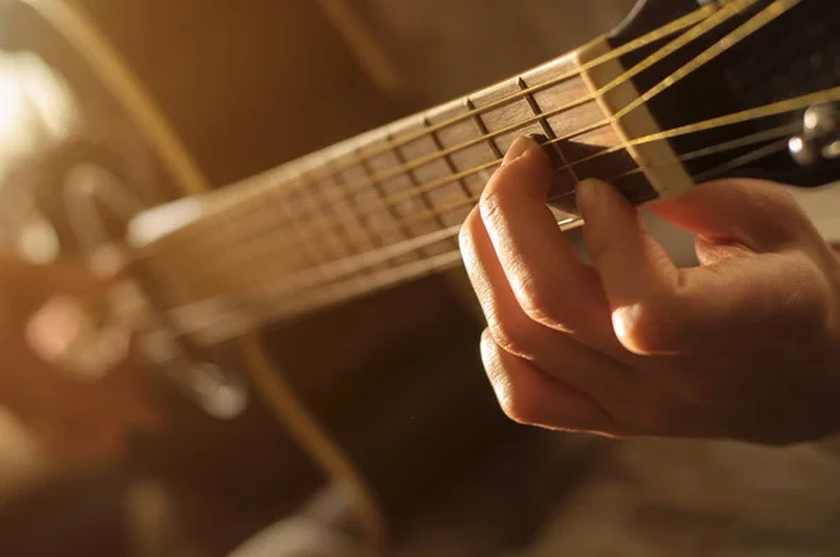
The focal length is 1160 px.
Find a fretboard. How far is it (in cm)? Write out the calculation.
Position in the image: (398, 196)
Edges: (158, 293), (637, 95)
Size in pixels = sqrt((637 - 158)**2 + (293 - 95)**2) = 518 px
Real size ~ 27.0 cm
Depth = focal length * real size / size in pixels = 1160 * 27.0 / 518 = 60.5 cm
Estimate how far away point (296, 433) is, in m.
0.822
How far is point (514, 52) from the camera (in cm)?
72.3
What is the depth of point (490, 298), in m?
0.480
